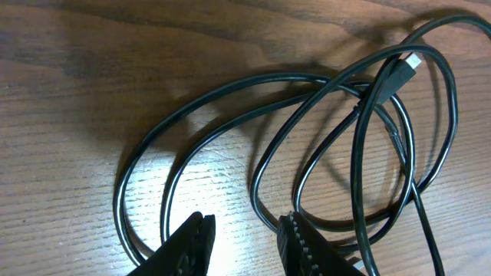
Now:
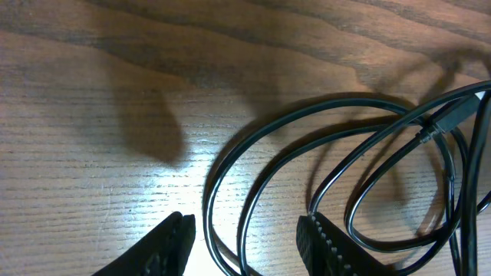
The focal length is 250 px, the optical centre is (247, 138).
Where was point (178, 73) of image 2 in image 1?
[49, 64]
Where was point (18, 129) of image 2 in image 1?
out of view
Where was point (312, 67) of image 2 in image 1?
[210, 46]
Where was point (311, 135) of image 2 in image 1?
[223, 120]
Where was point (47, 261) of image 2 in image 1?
out of view
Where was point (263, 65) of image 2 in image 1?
[151, 48]
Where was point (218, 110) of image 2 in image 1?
[108, 102]
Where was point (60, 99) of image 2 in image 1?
out of view
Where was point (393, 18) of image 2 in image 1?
out of view
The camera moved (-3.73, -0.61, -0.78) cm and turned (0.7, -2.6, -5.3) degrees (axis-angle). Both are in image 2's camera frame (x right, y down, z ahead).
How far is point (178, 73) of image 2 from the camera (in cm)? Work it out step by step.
In image 1: (49, 64)
Lens distortion: small
Corrected for the turn = (49, 64) rotated by (-0.7, 2.6, 5.3) degrees = (75, 53)
Shift in x = 75 - 178 = -103 px
Pixels from centre = 75 - 247 = -172 px
Depth = (focal length * move right - pixels from centre * move ahead) / shift = (250 * (-3.73) - (-172) * (-0.78)) / (-103) = (-932.5 - 134.16) / (-103) = -1066.66 / (-103) = 10.4 cm
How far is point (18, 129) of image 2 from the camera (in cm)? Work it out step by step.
In image 1: out of view, so can't triangulate
Estimated depth ~ 9.4 cm
